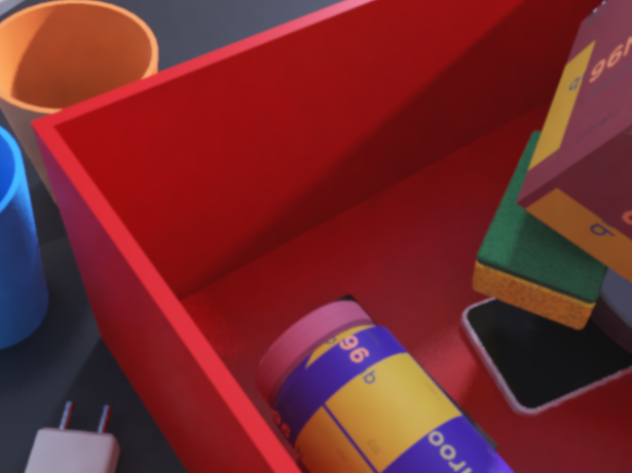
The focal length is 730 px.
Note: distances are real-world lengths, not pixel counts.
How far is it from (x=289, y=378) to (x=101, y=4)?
246 millimetres

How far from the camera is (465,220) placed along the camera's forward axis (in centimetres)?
47.9

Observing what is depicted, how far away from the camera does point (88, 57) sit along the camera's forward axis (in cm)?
43.9

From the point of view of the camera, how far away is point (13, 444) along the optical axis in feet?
1.224

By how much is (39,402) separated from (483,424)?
0.781 feet

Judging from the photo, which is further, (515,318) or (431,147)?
(431,147)

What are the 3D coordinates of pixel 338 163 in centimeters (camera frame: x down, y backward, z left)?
(-4.3, -42.5, -1.3)

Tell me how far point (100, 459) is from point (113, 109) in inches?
6.75

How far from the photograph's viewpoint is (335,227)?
1.531 feet

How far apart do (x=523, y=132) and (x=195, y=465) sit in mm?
340

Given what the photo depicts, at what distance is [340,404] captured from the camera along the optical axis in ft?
0.939

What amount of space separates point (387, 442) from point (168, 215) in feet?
0.516

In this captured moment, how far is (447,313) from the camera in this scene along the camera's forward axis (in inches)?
17.17

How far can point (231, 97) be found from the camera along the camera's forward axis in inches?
12.80

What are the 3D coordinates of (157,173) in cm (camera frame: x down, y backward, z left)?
(-2.8, -33.1, 7.1)

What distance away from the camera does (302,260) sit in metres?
0.450

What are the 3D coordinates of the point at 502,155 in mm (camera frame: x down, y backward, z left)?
(-58, -517, -133)

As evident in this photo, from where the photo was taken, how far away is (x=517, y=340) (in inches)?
16.53

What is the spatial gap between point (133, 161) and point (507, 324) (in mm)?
236
